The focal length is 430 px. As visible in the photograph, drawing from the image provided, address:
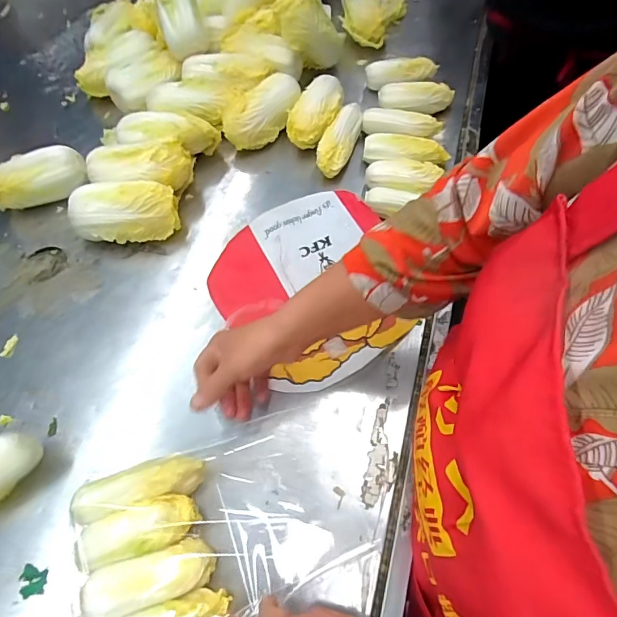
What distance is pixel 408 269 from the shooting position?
352 millimetres

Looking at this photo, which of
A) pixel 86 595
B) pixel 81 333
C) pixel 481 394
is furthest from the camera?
pixel 81 333

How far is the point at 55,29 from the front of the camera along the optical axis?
0.837 m

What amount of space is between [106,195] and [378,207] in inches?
14.17

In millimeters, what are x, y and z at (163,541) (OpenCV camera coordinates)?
(-136, 218, 397)

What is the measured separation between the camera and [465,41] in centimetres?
77.6

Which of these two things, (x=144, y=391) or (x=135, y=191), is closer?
(x=144, y=391)

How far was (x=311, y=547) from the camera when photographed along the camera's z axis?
0.418 metres

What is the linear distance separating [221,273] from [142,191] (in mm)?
148

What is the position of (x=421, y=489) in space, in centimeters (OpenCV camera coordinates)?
(9.1, 14.6, 34.3)

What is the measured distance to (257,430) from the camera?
0.473 meters

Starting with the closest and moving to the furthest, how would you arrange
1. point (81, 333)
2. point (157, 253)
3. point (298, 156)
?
point (81, 333) → point (157, 253) → point (298, 156)

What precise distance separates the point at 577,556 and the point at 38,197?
71.1 centimetres

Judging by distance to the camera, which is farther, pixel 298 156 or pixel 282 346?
pixel 298 156

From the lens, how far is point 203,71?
67.1 cm

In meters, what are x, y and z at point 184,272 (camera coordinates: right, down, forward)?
(-0.168, -0.049, 0.574)

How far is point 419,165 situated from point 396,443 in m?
0.368

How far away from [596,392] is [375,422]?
31.0 centimetres

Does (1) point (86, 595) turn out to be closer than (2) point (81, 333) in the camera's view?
Yes

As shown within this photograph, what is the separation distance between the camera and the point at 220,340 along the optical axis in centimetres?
42.3

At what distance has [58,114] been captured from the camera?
734mm

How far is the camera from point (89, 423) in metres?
0.489

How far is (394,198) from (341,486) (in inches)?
14.38
